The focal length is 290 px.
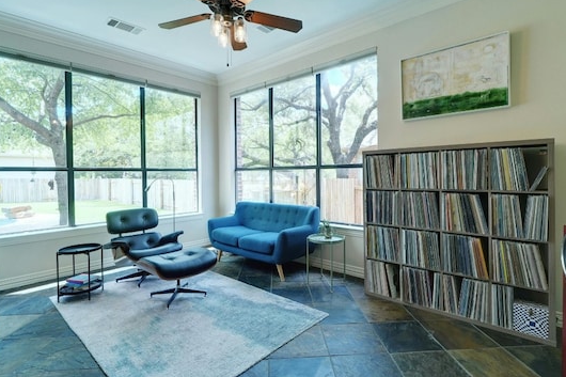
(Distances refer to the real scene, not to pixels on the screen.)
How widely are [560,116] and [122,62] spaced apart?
5.02m

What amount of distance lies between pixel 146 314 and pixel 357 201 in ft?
8.29

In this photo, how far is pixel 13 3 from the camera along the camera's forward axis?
9.74ft

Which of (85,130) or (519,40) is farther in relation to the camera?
(85,130)

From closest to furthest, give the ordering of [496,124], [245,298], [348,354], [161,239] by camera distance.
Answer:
1. [348,354]
2. [496,124]
3. [245,298]
4. [161,239]

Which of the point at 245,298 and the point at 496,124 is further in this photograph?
the point at 245,298

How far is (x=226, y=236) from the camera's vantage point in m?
4.01

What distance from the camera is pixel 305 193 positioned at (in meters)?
4.21

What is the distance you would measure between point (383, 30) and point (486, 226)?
2280 millimetres

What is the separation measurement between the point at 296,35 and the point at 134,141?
2.79m

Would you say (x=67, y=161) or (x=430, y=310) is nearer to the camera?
(x=430, y=310)

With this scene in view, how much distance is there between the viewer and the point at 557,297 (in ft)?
7.44

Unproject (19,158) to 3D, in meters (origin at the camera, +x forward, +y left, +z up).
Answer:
(3.52, 3.06, 0.36)

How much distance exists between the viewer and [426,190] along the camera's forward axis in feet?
8.54

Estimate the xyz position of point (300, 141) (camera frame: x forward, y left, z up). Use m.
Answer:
(4.20, -0.27, 0.69)

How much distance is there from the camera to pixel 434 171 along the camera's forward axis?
8.38 feet

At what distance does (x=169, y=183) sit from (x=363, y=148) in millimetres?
3134

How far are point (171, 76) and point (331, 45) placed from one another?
2633mm

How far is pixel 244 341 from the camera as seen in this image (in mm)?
2245

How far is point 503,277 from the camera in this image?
221 centimetres

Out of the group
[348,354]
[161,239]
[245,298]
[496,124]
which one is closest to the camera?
[348,354]

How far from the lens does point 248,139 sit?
499cm

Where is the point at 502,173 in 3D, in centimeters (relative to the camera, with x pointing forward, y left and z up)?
(219, -171, 12)
